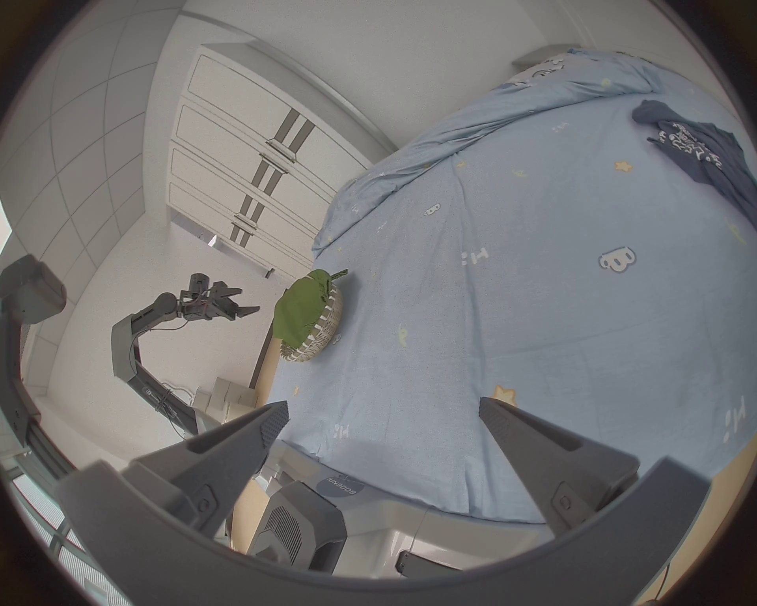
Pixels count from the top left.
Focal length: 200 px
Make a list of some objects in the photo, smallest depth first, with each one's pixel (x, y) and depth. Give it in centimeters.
- woven basket: [323, 332]; 51.7 cm
- green cloth: [297, 313]; 62.5 cm

